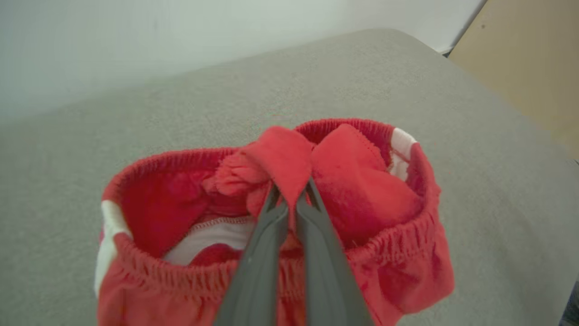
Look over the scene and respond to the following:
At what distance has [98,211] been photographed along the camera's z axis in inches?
6.02

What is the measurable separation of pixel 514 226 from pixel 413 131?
0.152 m

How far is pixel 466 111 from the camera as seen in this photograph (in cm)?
31.4

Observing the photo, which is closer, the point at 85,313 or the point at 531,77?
the point at 85,313

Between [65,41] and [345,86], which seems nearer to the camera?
[345,86]

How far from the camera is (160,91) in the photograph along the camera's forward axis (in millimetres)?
236

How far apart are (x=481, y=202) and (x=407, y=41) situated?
1.050ft

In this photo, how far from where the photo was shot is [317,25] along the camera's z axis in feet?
1.929

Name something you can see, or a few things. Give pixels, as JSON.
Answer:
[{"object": "garment", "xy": [290, 158]}]

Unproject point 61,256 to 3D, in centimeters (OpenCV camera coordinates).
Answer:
(-15.0, 6.1, 13.3)

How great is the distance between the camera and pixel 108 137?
0.190 m

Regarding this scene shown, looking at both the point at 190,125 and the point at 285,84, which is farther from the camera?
the point at 285,84

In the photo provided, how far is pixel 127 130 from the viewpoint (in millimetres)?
198

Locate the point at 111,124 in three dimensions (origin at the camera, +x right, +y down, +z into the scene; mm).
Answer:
(-164, -36, 200)

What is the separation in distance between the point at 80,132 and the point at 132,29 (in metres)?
0.274

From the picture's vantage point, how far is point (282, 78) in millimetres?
275

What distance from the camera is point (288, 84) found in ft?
0.883

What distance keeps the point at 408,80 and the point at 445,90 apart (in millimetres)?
65
